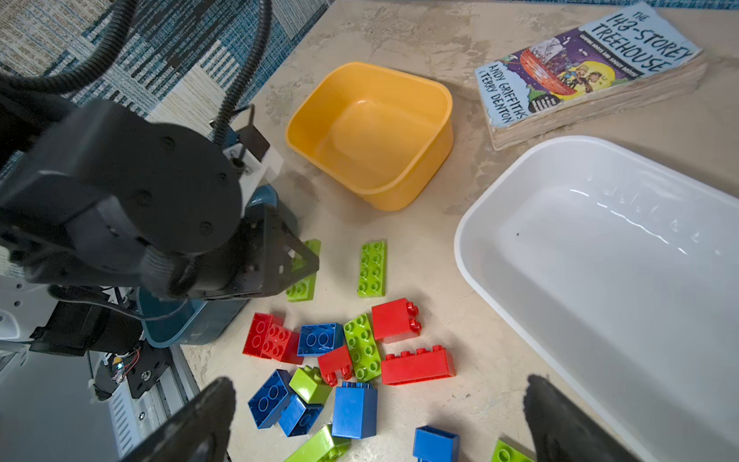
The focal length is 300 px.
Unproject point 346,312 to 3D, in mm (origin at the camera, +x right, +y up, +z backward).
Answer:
(-28, -94, -371)

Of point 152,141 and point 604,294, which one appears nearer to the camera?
point 152,141

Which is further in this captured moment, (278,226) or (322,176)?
(322,176)

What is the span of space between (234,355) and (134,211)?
0.338m

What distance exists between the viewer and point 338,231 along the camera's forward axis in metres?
0.430

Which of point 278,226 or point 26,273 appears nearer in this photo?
point 26,273

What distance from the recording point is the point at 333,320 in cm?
37.4

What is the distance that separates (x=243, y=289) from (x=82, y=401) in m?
0.506

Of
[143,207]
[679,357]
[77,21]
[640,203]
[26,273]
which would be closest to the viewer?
[143,207]

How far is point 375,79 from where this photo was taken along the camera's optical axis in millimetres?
459

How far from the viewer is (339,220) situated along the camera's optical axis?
1.439 feet

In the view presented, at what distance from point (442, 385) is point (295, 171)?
38.9cm

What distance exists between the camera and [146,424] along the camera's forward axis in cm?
42.6

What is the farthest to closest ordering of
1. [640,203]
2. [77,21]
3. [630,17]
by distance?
[77,21], [630,17], [640,203]

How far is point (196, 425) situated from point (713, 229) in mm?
339

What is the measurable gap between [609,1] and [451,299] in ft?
1.502

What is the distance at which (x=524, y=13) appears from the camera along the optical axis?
44.7cm

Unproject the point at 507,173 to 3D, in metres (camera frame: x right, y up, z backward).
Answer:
(0.131, 0.051, -0.278)

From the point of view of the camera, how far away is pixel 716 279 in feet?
0.752

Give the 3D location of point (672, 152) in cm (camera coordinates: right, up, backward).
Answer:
(29.9, 7.2, -28.2)

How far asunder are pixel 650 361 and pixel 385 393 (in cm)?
23.1

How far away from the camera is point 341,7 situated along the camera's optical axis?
0.723 m

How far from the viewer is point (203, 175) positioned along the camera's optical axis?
154 millimetres
